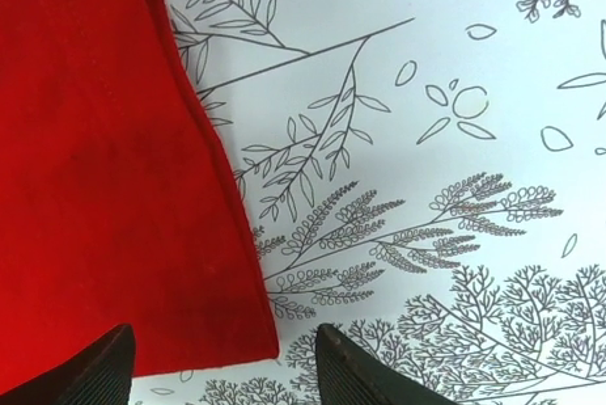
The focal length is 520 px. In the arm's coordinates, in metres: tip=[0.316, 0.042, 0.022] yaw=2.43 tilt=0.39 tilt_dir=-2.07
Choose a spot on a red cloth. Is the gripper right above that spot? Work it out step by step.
Red cloth: pixel (22, 193)
Spot straight below the gripper: (227, 313)
Error right in the image: about -0.057 m
Error up in the image: about 0.038 m
Image right, in the arm's axes = (cos(yaw), sin(yaw)) = (cos(2.43), sin(2.43)) = (-0.757, 0.653)
Image up, in the arm's axes = (-sin(yaw), cos(yaw)) = (-0.653, -0.757)
Move = error right * image right + error up * image up = -0.057 * (-0.757, 0.653) + 0.038 * (-0.653, -0.757) = (0.018, -0.066) m
New position = tip + move = (0.316, 0.042) + (0.018, -0.066) = (0.334, -0.024) m
Length of the move = sqrt(0.018^2 + (-0.066)^2) = 0.068 m
Lined up (within 0.02 m)? 0.068 >= 0.02, so no
